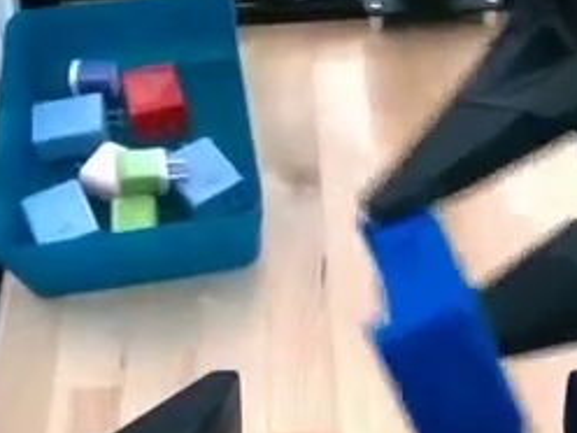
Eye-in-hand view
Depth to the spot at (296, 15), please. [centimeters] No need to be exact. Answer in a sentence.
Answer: It's roughly 73 cm from the lens.
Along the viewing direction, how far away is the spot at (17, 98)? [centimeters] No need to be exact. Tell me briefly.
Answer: Maybe 62 cm.
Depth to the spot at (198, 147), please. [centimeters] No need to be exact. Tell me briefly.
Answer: About 59 cm.
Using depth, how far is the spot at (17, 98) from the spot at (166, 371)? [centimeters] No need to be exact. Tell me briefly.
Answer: About 26 cm.
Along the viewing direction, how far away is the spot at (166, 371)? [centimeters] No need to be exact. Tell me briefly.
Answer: About 51 cm.
